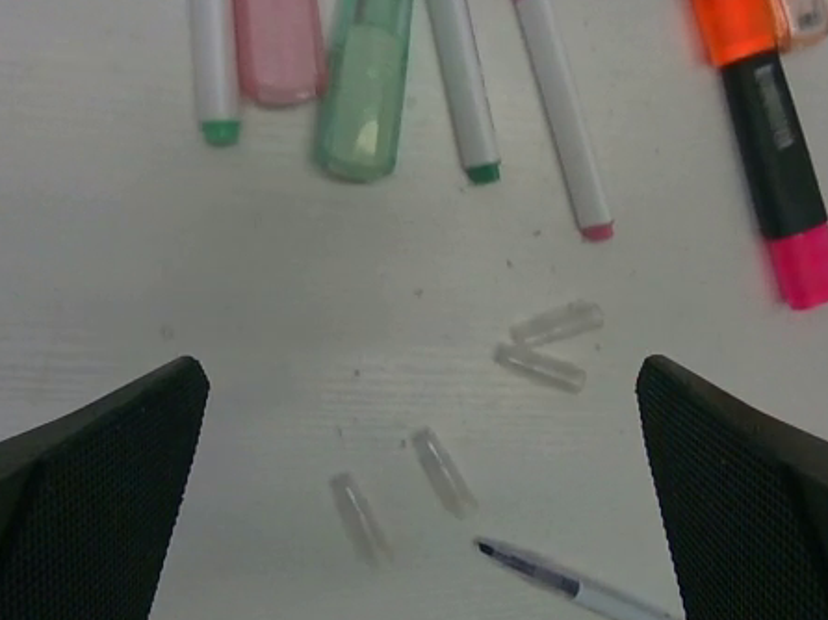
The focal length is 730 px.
Q: Which direction, left or right, do you sweep the pink highlighter at (x=277, y=13) to get it closer to the gripper, as the camera sees it? Return JSON.
A: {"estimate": "right"}
Q: To slide the pink highlighter at (x=277, y=13) toward the centre of the photo, which side of it should I push, left or right? Return JSON.
A: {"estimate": "left"}
